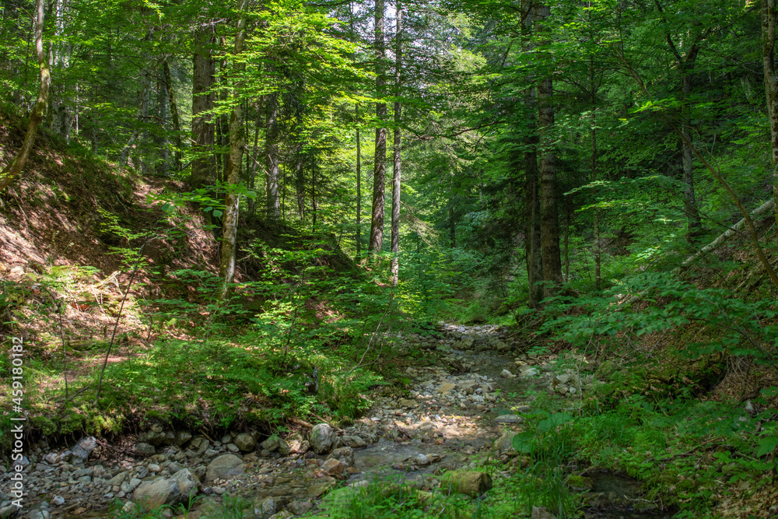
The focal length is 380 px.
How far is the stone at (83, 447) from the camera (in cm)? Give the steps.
Opposite edges: (92, 436), (78, 457)
Physical span ≈ 25.8 cm
Apparent span = sqrt((92 - 78)^2 + (457 - 436)^2) = 25 px
Distance from the camera = focal length * physical span / apparent span = 380 * 25.8 / 25 = 392.2 cm
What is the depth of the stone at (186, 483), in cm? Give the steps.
Opposite edges: (180, 469), (191, 496)
Physical span ≈ 28.1 cm
Apparent span = sqrt((191 - 180)^2 + (496 - 469)^2) = 29 px
Distance from the camera = focal length * physical span / apparent span = 380 * 28.1 / 29 = 368.2 cm
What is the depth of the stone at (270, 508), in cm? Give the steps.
Opposite edges: (253, 507), (283, 505)
Physical span ≈ 27.0 cm
Apparent span = sqrt((283 - 253)^2 + (507 - 505)^2) = 30 px
Distance from the camera = focal length * physical span / apparent span = 380 * 27.0 / 30 = 342.0 cm
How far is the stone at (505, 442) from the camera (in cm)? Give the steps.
Opposite edges: (506, 430), (505, 454)
Physical span ≈ 27.9 cm
Apparent span = sqrt((506 - 505)^2 + (454 - 430)^2) = 24 px
Distance from the camera = focal length * physical span / apparent span = 380 * 27.9 / 24 = 441.8 cm
